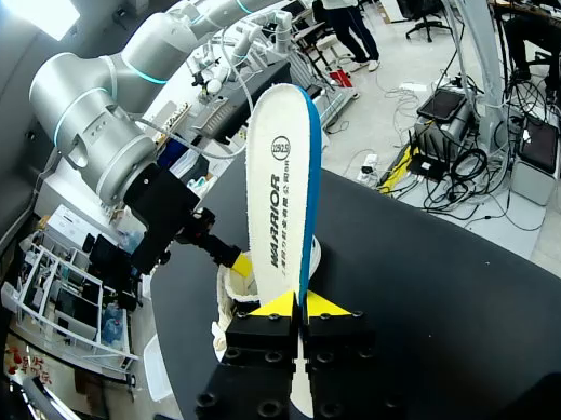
I want the depth gap: how far behind the spot at x=428, y=260 is the spot at x=283, y=51?
1353 millimeters.
Determine the distance from the spot at x=283, y=51 to the spot at x=480, y=95.
1545 millimeters.
The spot at x=480, y=95 and the spot at x=404, y=286: which is further from the camera?
The spot at x=480, y=95.
how far away is the spot at x=182, y=168 from the camera in this shot
1637 millimeters.
what is distance of the spot at x=330, y=286 to the camera
339 millimeters.
Checking: how far is the spot at x=389, y=153 from my camera right now?
1360 millimeters.
What is the Euclidean distance between the spot at x=428, y=260 and the spot at x=330, y=286?
156 millimeters.
